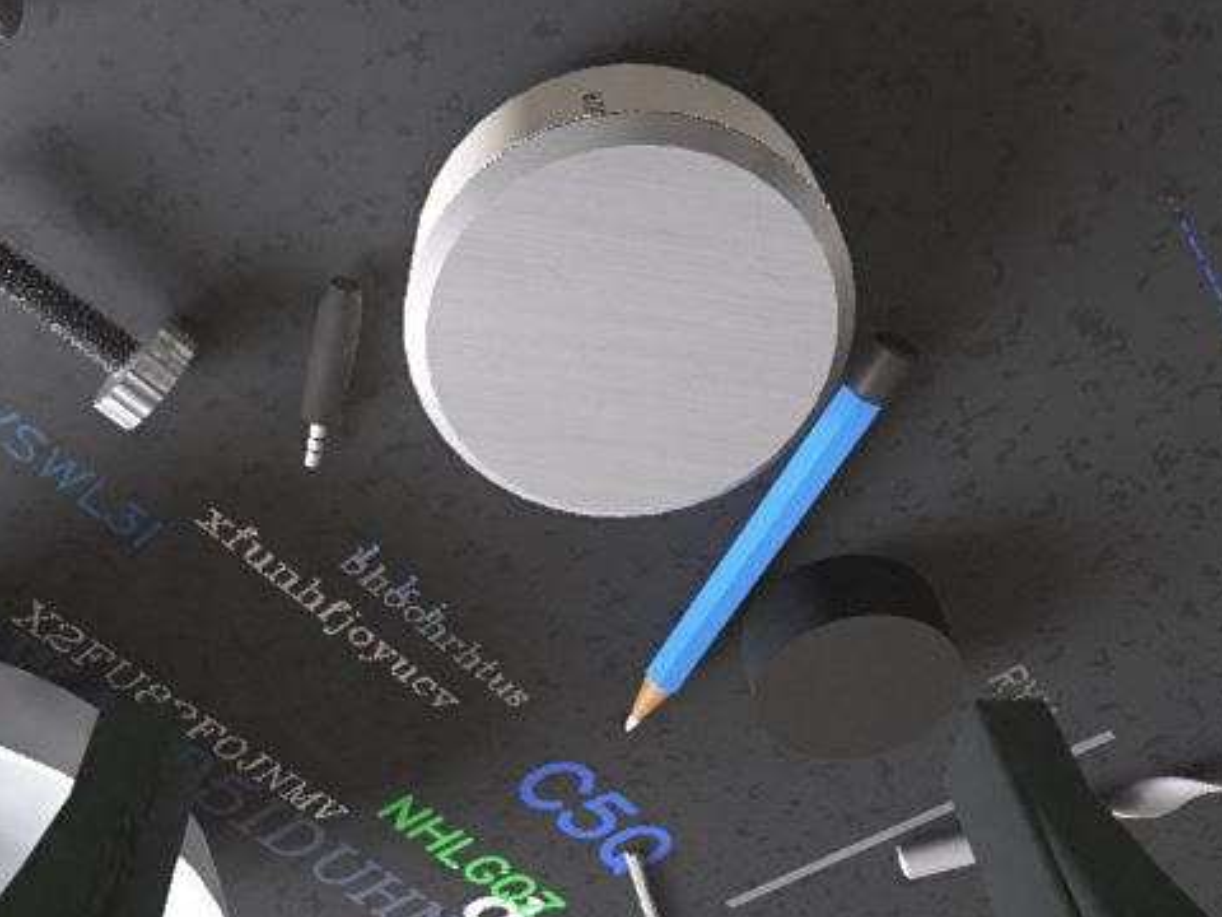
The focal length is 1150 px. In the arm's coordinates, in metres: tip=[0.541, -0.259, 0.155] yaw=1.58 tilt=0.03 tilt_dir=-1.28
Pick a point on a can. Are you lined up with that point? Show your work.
Can: pixel (627, 294)
Where the gripper would land: (558, 327)
Error right in the image: about 0.012 m
Error up in the image: about 0.007 m
Image right, in the arm's axes = (cos(yaw), sin(yaw)) = (cos(1.58), sin(1.58)) = (-0.009, 1.000)
Image up, in the arm's axes = (-sin(yaw), cos(yaw)) = (-1.000, -0.009)
Move = error right * image right + error up * image up = 0.012 * (-0.009, 1.000) + 0.007 * (-1.000, -0.009) = (-0.007, 0.012) m
New position = tip + move = (0.541, -0.259) + (-0.007, 0.012) = (0.534, -0.247) m
Distance to move = sqrt((-0.007)^2 + 0.012^2) = 0.014 m
Lined up (within 0.02 m)? 0.014 < 0.02, so yes
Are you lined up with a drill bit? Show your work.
Drill bit: pixel (1139, 801)
Where the gripper would land: (558, 327)
Error right in the image: about 0.179 m
Error up in the image: about -0.170 m
Image right, in the arm's axes = (cos(yaw), sin(yaw)) = (cos(1.58), sin(1.58)) = (-0.009, 1.000)
Image up, in the arm's axes = (-sin(yaw), cos(yaw)) = (-1.000, -0.009)
Move = error right * image right + error up * image up = 0.179 * (-0.009, 1.000) + (-0.170) * (-1.000, -0.009) = (0.168, 0.181) m
New position = tip + move = (0.541, -0.259) + (0.168, 0.181) = (0.709, -0.078) m
Distance to move = sqrt(0.168^2 + 0.181^2) = 0.247 m
Lined up (within 0.02 m)? 0.247 >= 0.02, so no
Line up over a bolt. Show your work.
Bolt: pixel (87, 329)
Where the gripper would land: (558, 327)
Error right in the image: about -0.096 m
Error up in the image: about -0.014 m
Image right, in the arm's axes = (cos(yaw), sin(yaw)) = (cos(1.58), sin(1.58)) = (-0.009, 1.000)
Image up, in the arm's axes = (-sin(yaw), cos(yaw)) = (-1.000, -0.009)
Move = error right * image right + error up * image up = -0.096 * (-0.009, 1.000) + (-0.014) * (-1.000, -0.009) = (0.015, -0.096) m
New position = tip + move = (0.541, -0.259) + (0.015, -0.096) = (0.556, -0.355) m
Distance to move = sqrt(0.015^2 + (-0.096)^2) = 0.097 m
Lined up before moving (within 0.02 m)? 0.097 >= 0.02, so no
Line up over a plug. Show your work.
Plug: pixel (332, 362)
Where the gripper would land: (558, 327)
Error right in the image: about -0.047 m
Error up in the image: about -0.024 m
Image right, in the arm's axes = (cos(yaw), sin(yaw)) = (cos(1.58), sin(1.58)) = (-0.009, 1.000)
Image up, in the arm's axes = (-sin(yaw), cos(yaw)) = (-1.000, -0.009)
Move = error right * image right + error up * image up = -0.047 * (-0.009, 1.000) + (-0.024) * (-1.000, -0.009) = (0.024, -0.047) m
New position = tip + move = (0.541, -0.259) + (0.024, -0.047) = (0.565, -0.306) m
Distance to move = sqrt(0.024^2 + (-0.047)^2) = 0.053 m
Lined up before moving (within 0.02 m)? 0.053 >= 0.02, so no
